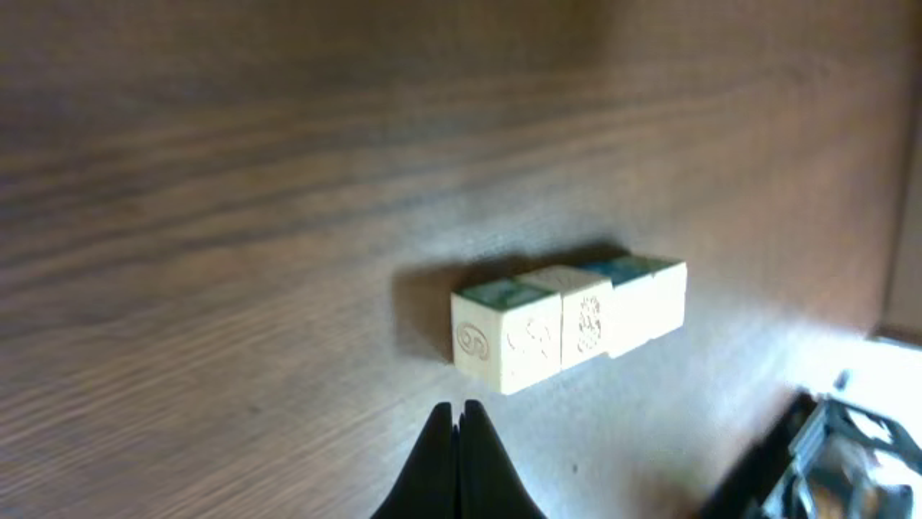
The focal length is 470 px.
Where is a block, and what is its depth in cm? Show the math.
Pixel: (504, 310)
Edge pixels: (453, 337), (559, 337)
Apparent size = 559 - 453 = 106 px
Physical size ≈ 3.9 cm
Distance from the camera = focal length * physical size / apparent size = 470 * 3.9 / 106 = 17.3 cm
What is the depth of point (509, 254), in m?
0.191
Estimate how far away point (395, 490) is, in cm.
6.3
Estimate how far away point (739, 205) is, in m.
0.318
